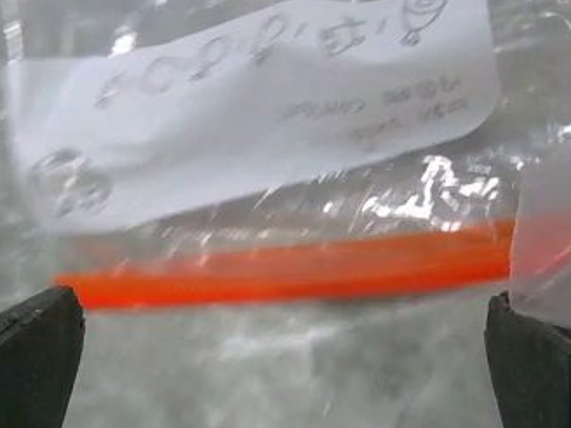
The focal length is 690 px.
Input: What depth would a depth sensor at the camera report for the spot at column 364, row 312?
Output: Roughly 19.6 centimetres.
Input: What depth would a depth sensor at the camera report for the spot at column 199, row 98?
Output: Roughly 17.1 centimetres.
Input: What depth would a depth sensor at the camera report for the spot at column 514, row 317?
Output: Roughly 12.7 centimetres.
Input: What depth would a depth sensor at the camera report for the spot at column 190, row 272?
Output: Roughly 21.7 centimetres.
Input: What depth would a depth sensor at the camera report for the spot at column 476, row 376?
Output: Roughly 18.4 centimetres.
